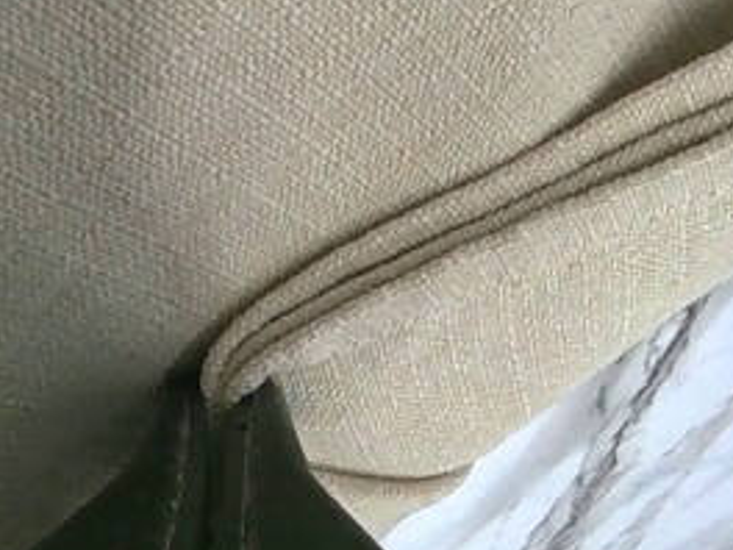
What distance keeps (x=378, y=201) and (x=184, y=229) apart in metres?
0.027

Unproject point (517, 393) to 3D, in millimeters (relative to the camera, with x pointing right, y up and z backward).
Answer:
(24, -19, -175)

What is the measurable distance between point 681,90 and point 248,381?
0.069m

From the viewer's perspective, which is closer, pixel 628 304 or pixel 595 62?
pixel 595 62

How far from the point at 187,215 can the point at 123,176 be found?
11 millimetres

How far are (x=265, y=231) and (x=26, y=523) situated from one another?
5.2 cm

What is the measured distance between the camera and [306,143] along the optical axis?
0.123 m

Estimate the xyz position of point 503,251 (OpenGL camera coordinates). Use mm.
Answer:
(18, 3, -148)

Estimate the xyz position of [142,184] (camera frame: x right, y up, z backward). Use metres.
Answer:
(-0.024, 0.010, -0.114)

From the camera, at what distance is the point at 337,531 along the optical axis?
0.303 ft

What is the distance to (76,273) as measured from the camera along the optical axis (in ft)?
0.383

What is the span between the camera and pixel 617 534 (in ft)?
1.027

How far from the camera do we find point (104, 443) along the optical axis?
139mm

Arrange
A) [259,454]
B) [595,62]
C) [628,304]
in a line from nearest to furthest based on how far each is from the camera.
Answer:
[259,454] < [595,62] < [628,304]

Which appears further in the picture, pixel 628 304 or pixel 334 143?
pixel 628 304

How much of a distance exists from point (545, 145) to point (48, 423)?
0.072 metres

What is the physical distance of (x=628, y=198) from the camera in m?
0.153

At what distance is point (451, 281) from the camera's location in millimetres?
147

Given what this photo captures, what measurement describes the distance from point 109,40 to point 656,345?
161mm

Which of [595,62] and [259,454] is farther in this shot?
[595,62]

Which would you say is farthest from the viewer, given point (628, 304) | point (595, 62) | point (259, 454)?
point (628, 304)

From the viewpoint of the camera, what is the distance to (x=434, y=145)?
5.33 inches

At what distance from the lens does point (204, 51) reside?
10.7 centimetres
